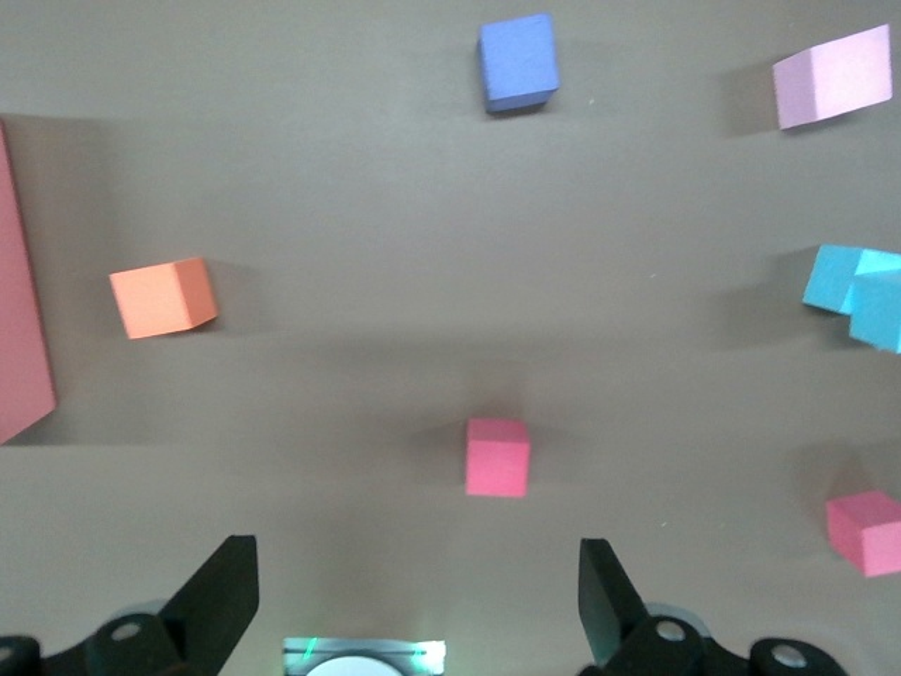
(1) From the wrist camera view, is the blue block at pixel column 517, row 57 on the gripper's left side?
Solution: no
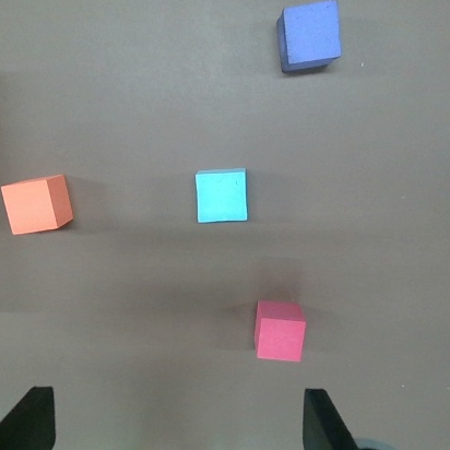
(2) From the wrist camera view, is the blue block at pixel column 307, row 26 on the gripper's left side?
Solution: no
